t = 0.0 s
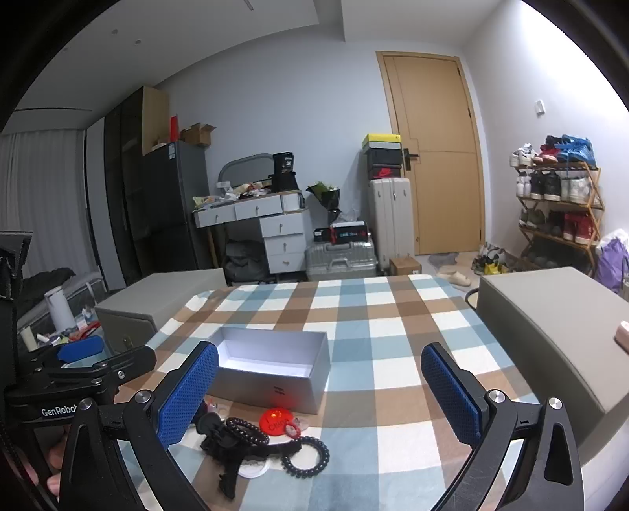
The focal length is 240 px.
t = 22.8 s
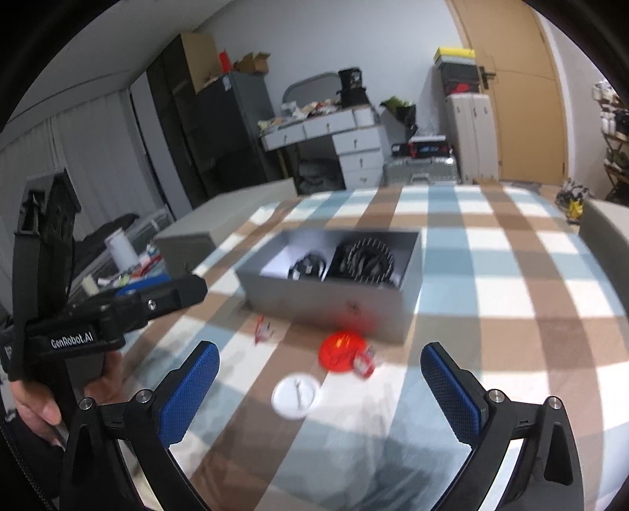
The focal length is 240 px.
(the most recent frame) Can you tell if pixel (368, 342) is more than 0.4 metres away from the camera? no
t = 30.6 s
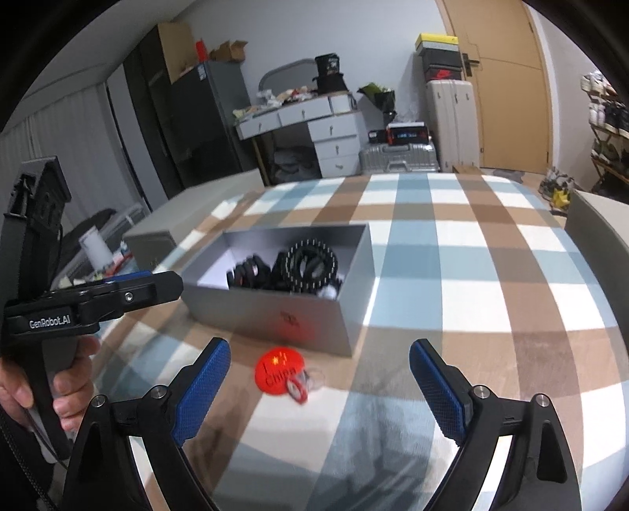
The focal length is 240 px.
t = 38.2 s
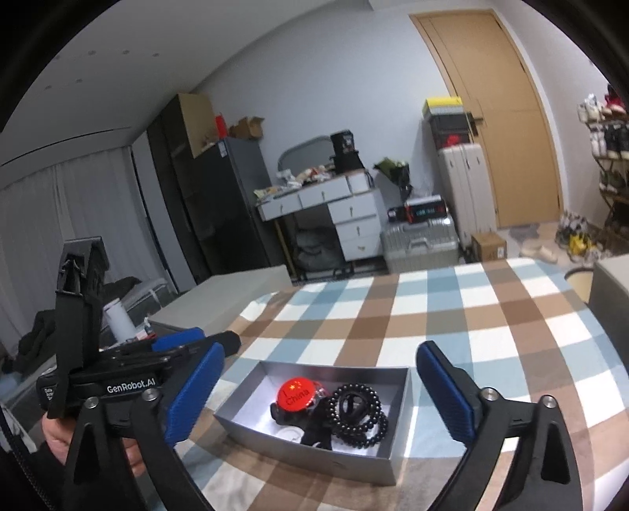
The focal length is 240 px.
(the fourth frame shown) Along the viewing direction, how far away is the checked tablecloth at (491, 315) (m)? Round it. 0.3 metres
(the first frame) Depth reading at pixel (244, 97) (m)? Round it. 1.9 metres
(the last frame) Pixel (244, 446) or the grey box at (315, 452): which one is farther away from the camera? pixel (244, 446)
